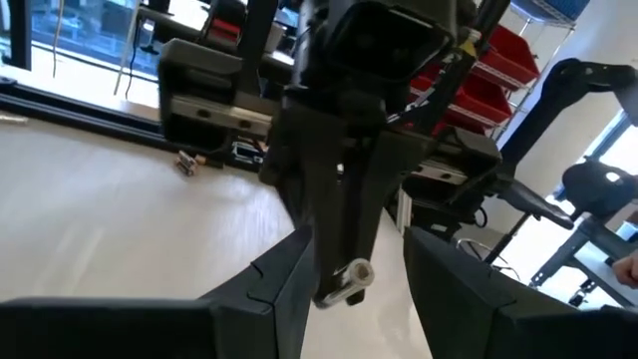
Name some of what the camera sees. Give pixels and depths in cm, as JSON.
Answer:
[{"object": "battery", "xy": [346, 282], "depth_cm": 12.7}]

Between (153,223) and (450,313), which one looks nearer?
(450,313)

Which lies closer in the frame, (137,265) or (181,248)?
(137,265)

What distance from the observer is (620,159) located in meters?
2.548

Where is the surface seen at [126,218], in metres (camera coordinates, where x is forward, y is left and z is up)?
(0.385, 0.235, -0.043)

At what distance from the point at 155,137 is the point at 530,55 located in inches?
111.79

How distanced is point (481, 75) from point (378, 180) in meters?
2.714

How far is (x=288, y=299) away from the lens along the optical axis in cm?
6.9

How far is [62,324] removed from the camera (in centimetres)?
3.6

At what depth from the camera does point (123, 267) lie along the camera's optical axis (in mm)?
331

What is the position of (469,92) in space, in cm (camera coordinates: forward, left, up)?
(235.8, -108.1, 66.5)

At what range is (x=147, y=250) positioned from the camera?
1.182 feet

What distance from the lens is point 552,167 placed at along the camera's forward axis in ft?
8.905

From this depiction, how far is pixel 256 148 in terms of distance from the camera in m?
0.631

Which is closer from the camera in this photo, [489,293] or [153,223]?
[489,293]

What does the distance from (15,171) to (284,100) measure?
1.368 ft

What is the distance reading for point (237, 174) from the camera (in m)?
0.568

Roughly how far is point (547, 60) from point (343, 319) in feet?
9.621
